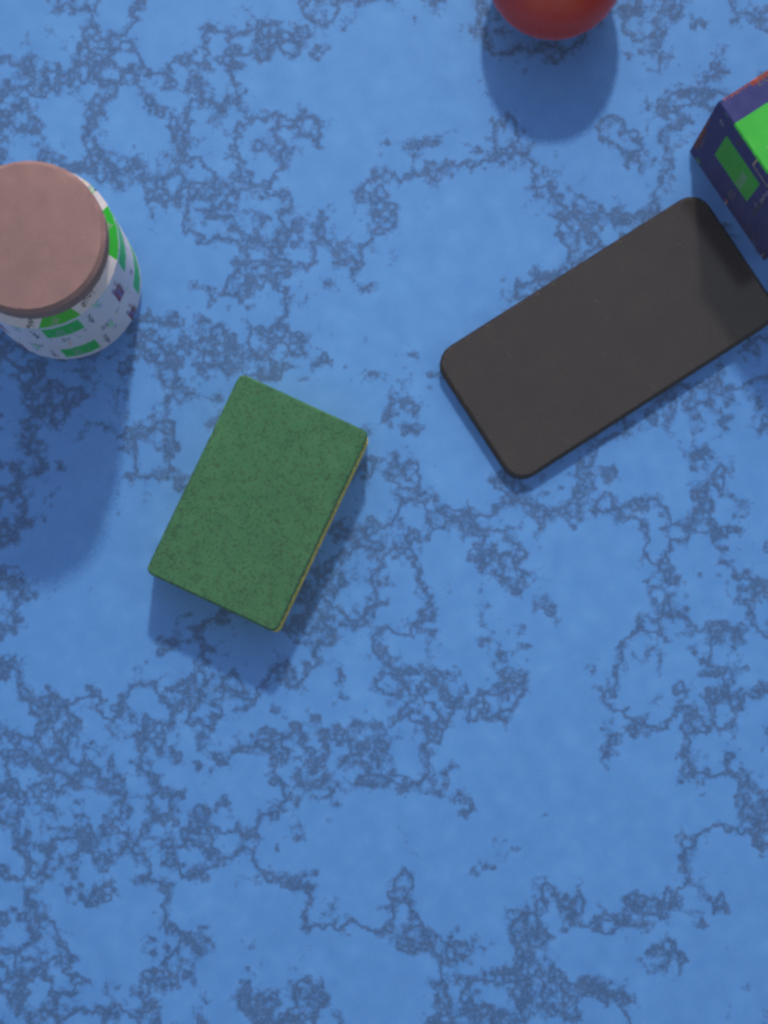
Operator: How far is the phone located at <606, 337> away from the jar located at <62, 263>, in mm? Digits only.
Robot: 276
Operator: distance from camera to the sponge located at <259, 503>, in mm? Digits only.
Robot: 897
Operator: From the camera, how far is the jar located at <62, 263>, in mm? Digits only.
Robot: 827
